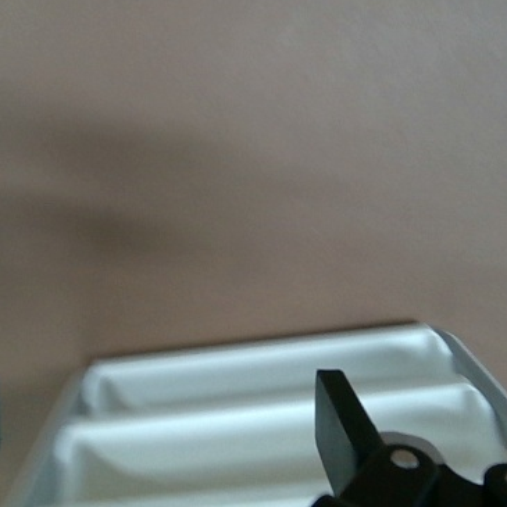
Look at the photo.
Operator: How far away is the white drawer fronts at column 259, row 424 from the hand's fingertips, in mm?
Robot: 190
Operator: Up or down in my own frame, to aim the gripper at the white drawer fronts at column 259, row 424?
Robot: down
